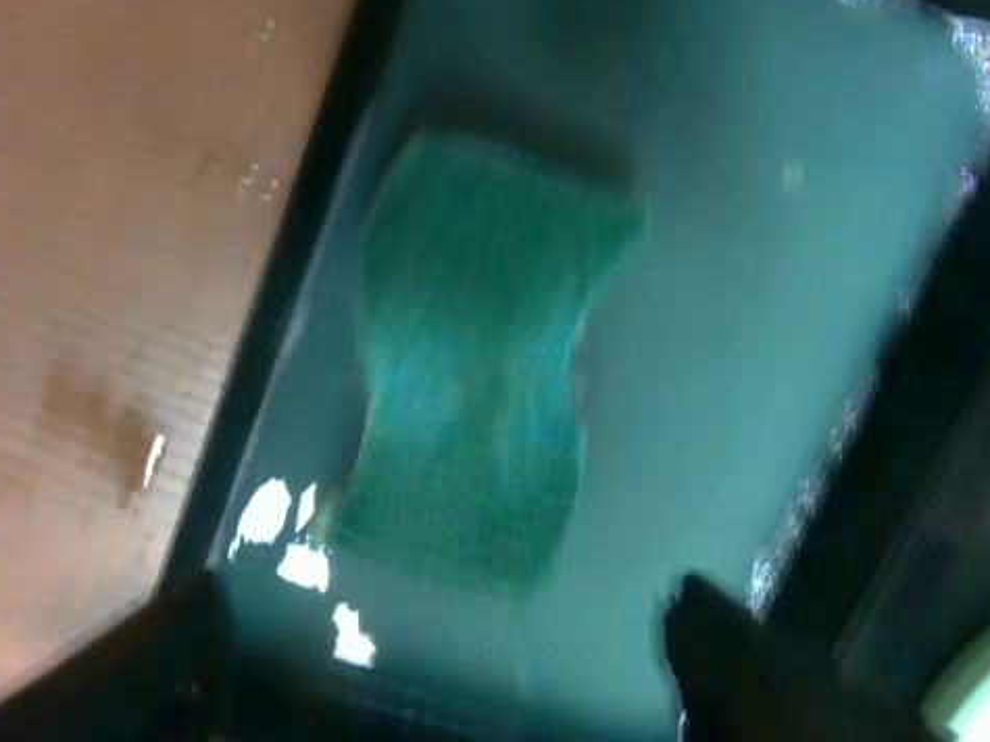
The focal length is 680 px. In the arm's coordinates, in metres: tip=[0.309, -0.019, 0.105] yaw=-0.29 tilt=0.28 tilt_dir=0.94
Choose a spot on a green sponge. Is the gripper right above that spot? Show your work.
Green sponge: pixel (474, 367)
Going straight down, the gripper lands at: (410, 426)
Offset right in the picture ~ 0.017 m
Offset up in the picture ~ 0.017 m
Picture right, in the arm's axes = (cos(yaw), sin(yaw)) = (cos(-0.29), sin(-0.29)) = (0.958, -0.286)
Picture up, in the arm's axes = (-sin(yaw), cos(yaw)) = (0.286, 0.958)
Move = offset right * picture right + offset up * picture up = 0.017 * (0.958, -0.286) + 0.017 * (0.286, 0.958) = (0.021, 0.011) m
New position = tip + move = (0.309, -0.019) + (0.021, 0.011) = (0.330, -0.008) m
Distance to move = sqrt(0.021**2 + 0.011**2) = 0.024 m
Lined up (within 0.02 m)? 0.024 >= 0.02, so no
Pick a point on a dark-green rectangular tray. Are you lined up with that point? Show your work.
Dark-green rectangular tray: pixel (776, 242)
Going straight down, the gripper lands at: (410, 426)
Offset right in the picture ~ 0.108 m
Offset up in the picture ~ 0.050 m
Picture right, in the arm's axes = (cos(yaw), sin(yaw)) = (cos(-0.29), sin(-0.29)) = (0.958, -0.286)
Picture up, in the arm's axes = (-sin(yaw), cos(yaw)) = (0.286, 0.958)
Move = offset right * picture right + offset up * picture up = 0.108 * (0.958, -0.286) + 0.050 * (0.286, 0.958) = (0.118, 0.017) m
New position = tip + move = (0.309, -0.019) + (0.118, 0.017) = (0.427, -0.002) m
Distance to move = sqrt(0.118**2 + 0.017**2) = 0.119 m
Lined up (within 0.02 m)? 0.119 >= 0.02, so no
